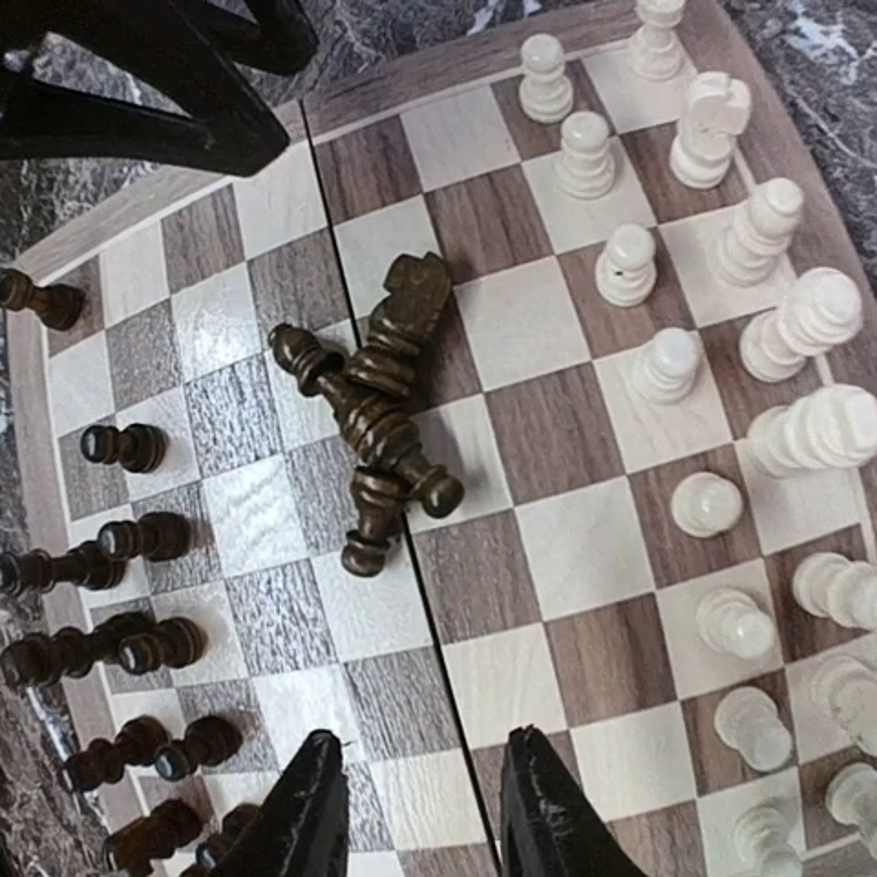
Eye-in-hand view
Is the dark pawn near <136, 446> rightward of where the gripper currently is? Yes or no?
No
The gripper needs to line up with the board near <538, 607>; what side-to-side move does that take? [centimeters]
Right 2.9 centimeters
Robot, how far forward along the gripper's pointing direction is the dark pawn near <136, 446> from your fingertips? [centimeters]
9.6 centimeters
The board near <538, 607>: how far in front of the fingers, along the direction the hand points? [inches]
2.3 inches
